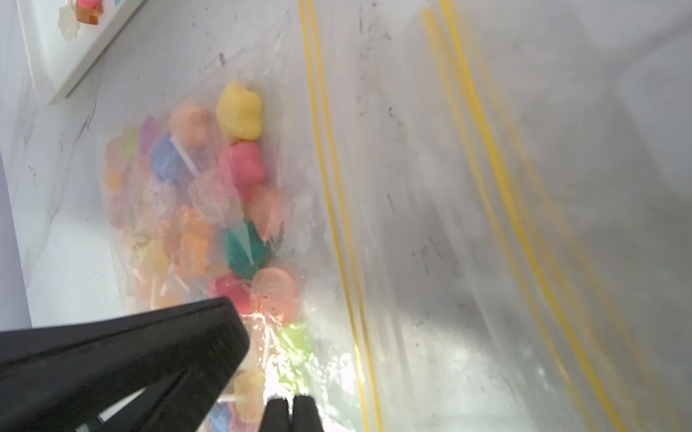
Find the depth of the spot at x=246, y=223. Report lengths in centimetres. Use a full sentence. From the lens, the spot at x=246, y=223 is about 15.7 cm away.
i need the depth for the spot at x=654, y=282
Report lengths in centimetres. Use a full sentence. The camera sees the spot at x=654, y=282 at a depth of 9.0 cm.
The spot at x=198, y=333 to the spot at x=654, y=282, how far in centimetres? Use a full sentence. The real-world distance between the spot at x=198, y=333 and the spot at x=654, y=282 is approximately 10.3 cm.
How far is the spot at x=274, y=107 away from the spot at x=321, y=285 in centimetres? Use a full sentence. The direct distance between the spot at x=274, y=107 and the spot at x=321, y=285 works out to 6.8 cm.
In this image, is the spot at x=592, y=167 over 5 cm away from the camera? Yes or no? yes
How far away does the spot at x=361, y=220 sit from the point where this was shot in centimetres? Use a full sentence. The range from the camera to the spot at x=361, y=220 is 13.0 cm.
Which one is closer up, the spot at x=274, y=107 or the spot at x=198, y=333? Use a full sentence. Of the spot at x=274, y=107 and the spot at x=198, y=333, the one in front from the camera's view is the spot at x=198, y=333.
